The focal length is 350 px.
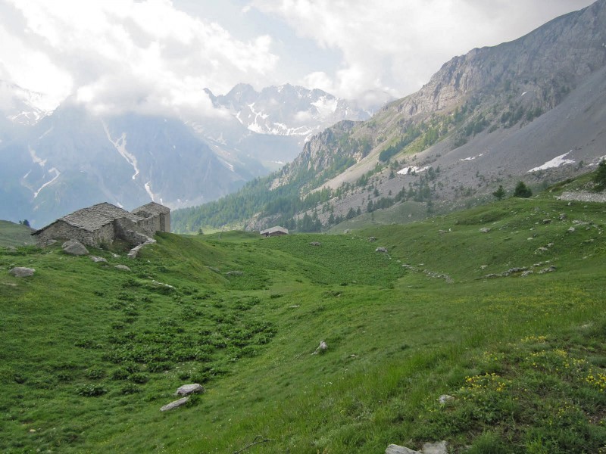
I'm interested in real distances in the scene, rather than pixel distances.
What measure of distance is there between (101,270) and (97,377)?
1673 cm

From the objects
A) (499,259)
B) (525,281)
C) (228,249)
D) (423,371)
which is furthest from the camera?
(228,249)

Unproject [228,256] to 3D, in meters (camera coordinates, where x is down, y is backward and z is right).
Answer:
(5.28, -61.66, -13.17)

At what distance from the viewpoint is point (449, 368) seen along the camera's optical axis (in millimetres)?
11844

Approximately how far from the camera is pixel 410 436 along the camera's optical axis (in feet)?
29.3

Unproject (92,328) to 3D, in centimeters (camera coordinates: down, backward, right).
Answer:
(708, -2444, -1471)

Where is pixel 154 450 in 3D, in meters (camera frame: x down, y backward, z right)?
(8.71, -13.59, -5.76)

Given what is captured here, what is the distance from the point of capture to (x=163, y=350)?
77.2ft

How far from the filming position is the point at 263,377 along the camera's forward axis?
18875mm

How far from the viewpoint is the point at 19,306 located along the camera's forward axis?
76.9 ft

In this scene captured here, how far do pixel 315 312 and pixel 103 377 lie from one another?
49.9 feet

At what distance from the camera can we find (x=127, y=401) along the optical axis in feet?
60.7

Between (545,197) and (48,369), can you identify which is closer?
(48,369)

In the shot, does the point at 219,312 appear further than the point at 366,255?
No

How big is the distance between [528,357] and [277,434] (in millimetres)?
8430

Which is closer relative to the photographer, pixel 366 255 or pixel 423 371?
pixel 423 371

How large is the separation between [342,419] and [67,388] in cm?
1622

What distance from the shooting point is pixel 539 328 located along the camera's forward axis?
14203mm

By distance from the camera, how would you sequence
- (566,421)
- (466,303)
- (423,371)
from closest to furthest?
(566,421)
(423,371)
(466,303)

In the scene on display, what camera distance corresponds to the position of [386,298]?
29.5 m

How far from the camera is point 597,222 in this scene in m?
44.1

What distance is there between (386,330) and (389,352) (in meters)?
4.34

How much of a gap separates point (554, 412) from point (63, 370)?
23147 millimetres
